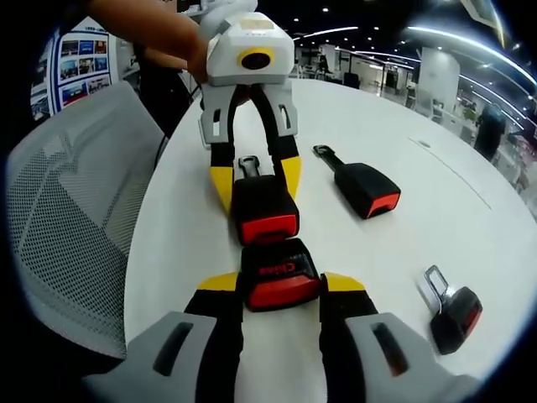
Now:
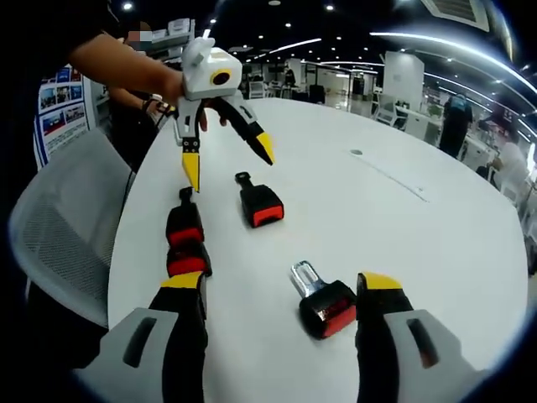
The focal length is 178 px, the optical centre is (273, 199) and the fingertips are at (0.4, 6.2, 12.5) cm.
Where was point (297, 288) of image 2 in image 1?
[424, 298]
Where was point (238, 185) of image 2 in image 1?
[320, 159]
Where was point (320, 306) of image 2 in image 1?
[459, 320]
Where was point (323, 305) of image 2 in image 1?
[461, 318]
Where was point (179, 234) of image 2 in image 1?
[261, 224]
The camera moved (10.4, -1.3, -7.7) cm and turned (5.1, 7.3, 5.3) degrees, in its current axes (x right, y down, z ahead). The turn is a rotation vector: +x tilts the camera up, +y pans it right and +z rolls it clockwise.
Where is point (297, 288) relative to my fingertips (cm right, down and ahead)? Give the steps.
In image 1: (424, 298)
Lens distortion: too large to triangulate
Estimated depth ≈ 18.4 cm
Right of the camera ≈ 2.7 cm
Down from the camera ≈ 10.2 cm
Offset = (right, down, depth) − fingertips = (2.7, 10.2, 18.4) − (0.4, 6.2, 12.5) = (2.3, 4.0, 5.9) cm
Between the fingers? no
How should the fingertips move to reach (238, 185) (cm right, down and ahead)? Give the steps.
In image 1: (320, 159)
Lens distortion: small
Without the rotation = (320, 159) rotated by (-5.1, -7.3, -5.3) degrees = (293, 173)
Disparity in x = 293 − 238 = 55 px
Pixels from centre = 293 − 273 = 20 px
Depth = (focal length × move right − pixels from centre × move ahead) / disparity = (178 × 10.4 − 20 × (-7.7)) / 55 = (1851.2 − (-154)) / 55 = 2005.2 / 55 = 36.5 cm
Right of the camera ≈ -7.3 cm
Down from the camera ≈ -3.0 cm
Offset = (right, down, depth) − fingertips = (-7.3, -3.0, 36.5) − (0.4, 6.2, 12.5) = (-7.7, -9.2, 24.0) cm
Between the fingers? no
